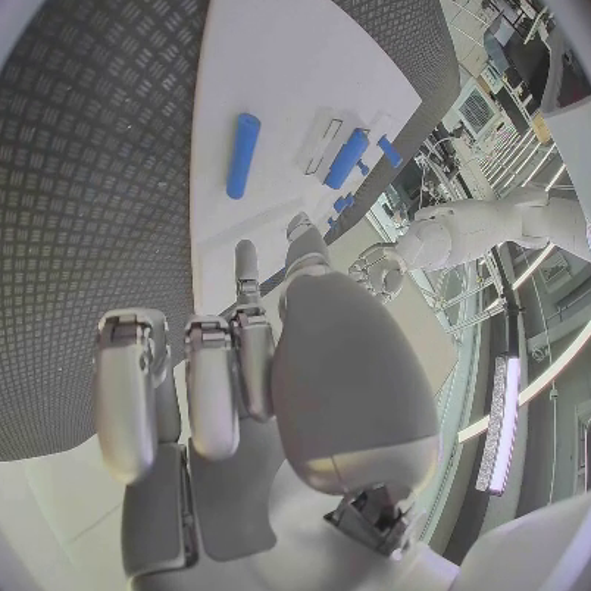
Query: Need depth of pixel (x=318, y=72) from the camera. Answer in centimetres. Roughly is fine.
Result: 11 cm
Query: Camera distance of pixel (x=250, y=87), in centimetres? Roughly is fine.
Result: 9 cm
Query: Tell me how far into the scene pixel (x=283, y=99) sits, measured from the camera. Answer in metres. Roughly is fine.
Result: 0.11 m
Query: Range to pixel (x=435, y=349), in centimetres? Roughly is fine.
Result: 117 cm
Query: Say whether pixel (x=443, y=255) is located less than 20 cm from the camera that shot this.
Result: No
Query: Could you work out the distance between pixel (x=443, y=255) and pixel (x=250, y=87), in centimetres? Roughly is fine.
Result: 41 cm
